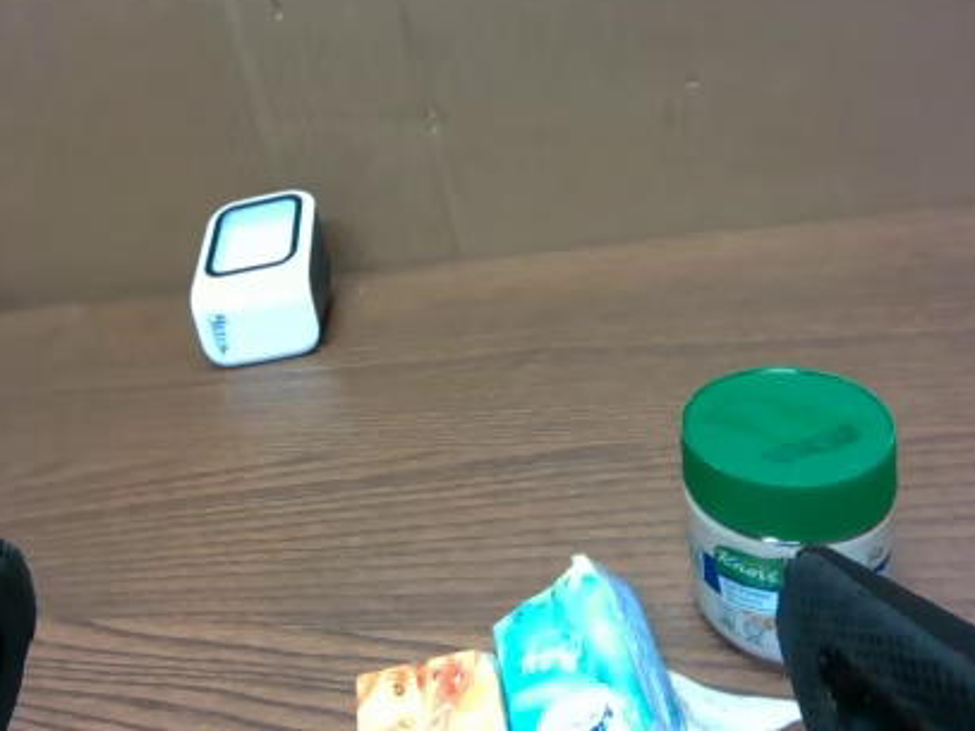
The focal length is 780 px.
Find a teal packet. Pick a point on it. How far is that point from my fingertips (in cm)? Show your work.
Where the fingertips would meet: at (408, 581), depth ≈ 9.5 cm
Teal packet: at (578, 660), depth ≈ 24.0 cm
Forward = object depth - fingertip depth = 24.0 - 9.5 = 14.5 cm
Right of the fingertips ≈ 5.2 cm
Down from the fingertips ≈ 7.8 cm
Distance = √(forward² + right² + down²) = √(14.5² + 5.2² + 7.8²) = 17.3 cm
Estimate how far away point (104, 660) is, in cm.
34.1
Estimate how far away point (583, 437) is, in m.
0.40
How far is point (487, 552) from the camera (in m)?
0.34
